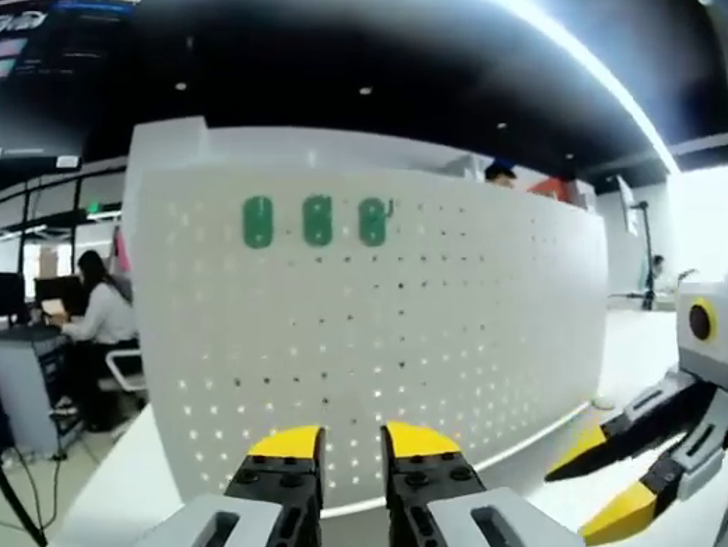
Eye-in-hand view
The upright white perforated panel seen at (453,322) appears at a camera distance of 30.0 centimetres.
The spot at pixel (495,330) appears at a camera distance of 32.1 centimetres.
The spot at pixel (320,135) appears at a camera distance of 274.4 centimetres.
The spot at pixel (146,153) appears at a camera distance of 206.2 centimetres.
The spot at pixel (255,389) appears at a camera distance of 23.3 centimetres.
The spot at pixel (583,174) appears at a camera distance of 360.6 centimetres.
